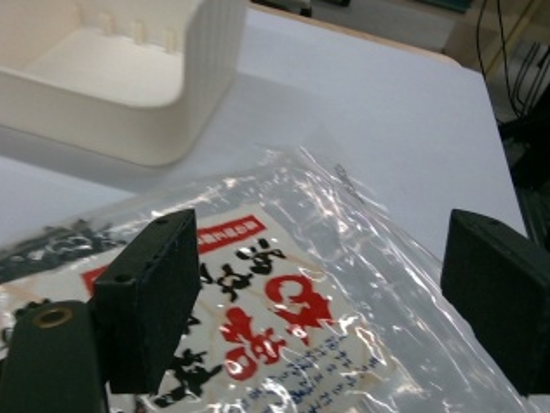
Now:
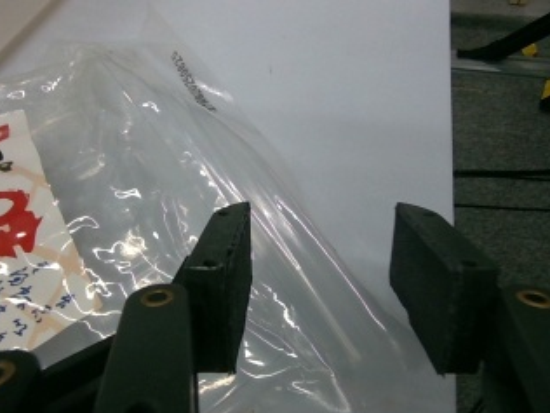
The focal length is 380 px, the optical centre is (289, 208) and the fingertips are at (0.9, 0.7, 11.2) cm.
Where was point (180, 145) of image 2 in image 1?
[382, 244]
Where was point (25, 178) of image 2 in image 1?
[301, 266]
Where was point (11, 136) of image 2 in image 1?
[267, 227]
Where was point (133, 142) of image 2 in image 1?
[351, 240]
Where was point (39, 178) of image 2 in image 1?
[312, 267]
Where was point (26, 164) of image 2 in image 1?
[295, 254]
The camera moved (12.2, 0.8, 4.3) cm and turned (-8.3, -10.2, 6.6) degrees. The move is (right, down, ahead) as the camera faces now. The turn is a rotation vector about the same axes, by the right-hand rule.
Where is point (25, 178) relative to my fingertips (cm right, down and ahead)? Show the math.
Match in image 1: (301, 266)
Lens distortion: small
With the camera's turn undone = (301, 266) rotated by (8.3, 10.2, -6.6) degrees = (373, 205)
Disparity in x = 373 − 25 = 348 px
Pixels from centre = 373 − 289 = 84 px
Depth = (focal length × move right − pixels from centre × move ahead) / disparity = (380 × 12.2 − 84 × 4.3) / 348 = (4636 − 361.2) / 348 = 4274.8 / 348 = 12.3 cm
Right of the camera ≈ -8.7 cm
Down from the camera ≈ -1.0 cm
Offset = (right, down, depth) − fingertips = (-8.7, -1.0, 12.3) − (0.9, 0.7, 11.2) = (-9.6, -1.7, 1.1) cm
Between the fingers? no
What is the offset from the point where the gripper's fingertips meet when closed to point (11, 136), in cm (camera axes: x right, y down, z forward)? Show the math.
Match in image 1: (267, 227)
Lens distortion: small
With the camera's turn undone = (267, 227) rotated by (8.3, 10.2, -6.6) degrees = (334, 170)
Disparity in x = 334 − 11 = 323 px
Pixels from centre = 334 − 289 = 45 px
Depth = (focal length × move right − pixels from centre × move ahead) / disparity = (380 × 12.2 − 45 × 4.3) / 323 = (4636 − 193.5) / 323 = 4442.5 / 323 = 13.8 cm
Right of the camera = (x − centre x) × depth / focal length = (11 − 289) × 13.8 / 380 = -10.1 cm
Down from the camera = (y − centre y) × depth / focal length = (136 − 208) × 13.8 / 380 = -2.6 cm
Offset = (right, down, depth) − fingertips = (-10.1, -2.6, 13.8) − (0.9, 0.7, 11.2) = (-11.0, -3.3, 2.6) cm
Between the fingers? no
